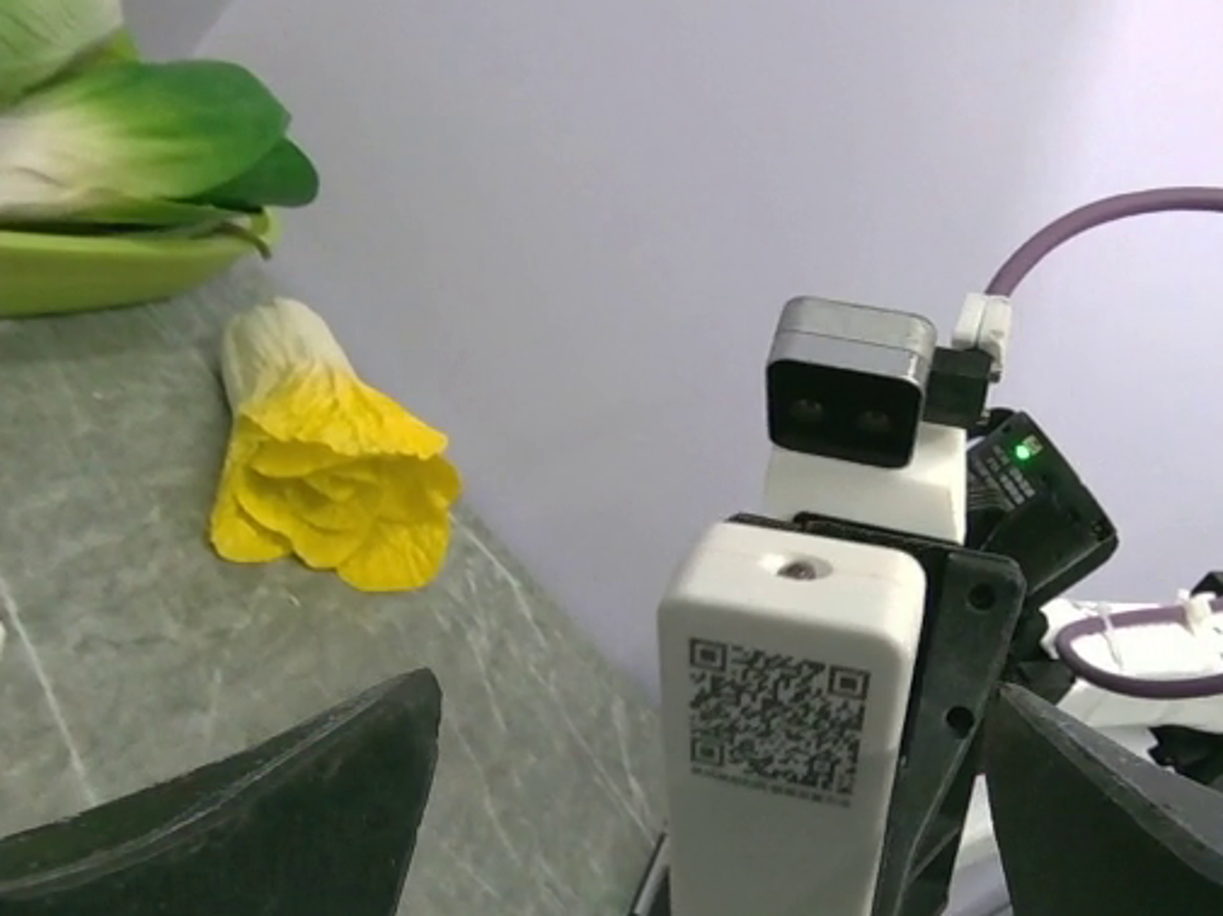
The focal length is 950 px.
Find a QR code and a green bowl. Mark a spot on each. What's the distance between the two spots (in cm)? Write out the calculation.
QR code: pixel (778, 720), depth ≈ 13.1 cm
Green bowl: pixel (30, 272), depth ≈ 45.3 cm
Gap in the image plane ≈ 39.0 cm
Depth gap = 45.3 - 13.1 = 32.2 cm
Distance = √(gap in the image plane² + depth gap²) = √(39.0² + 32.2²) = 50.6 cm
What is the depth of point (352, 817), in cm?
11.8
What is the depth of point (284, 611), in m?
0.533
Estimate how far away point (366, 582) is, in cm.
60.5
